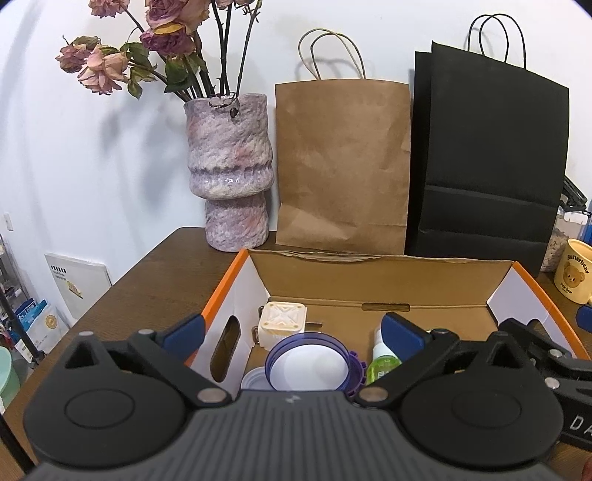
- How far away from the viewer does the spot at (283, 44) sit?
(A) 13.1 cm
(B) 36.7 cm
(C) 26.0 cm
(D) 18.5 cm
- B
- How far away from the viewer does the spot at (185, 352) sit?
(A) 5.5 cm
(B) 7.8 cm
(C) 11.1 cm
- C
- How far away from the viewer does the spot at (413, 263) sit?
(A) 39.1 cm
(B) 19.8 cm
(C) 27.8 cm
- C
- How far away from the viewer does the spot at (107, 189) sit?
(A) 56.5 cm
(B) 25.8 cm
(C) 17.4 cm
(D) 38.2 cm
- A
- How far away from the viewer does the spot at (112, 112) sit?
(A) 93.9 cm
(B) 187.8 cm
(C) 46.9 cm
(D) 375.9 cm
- C
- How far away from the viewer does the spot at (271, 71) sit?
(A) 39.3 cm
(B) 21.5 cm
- A
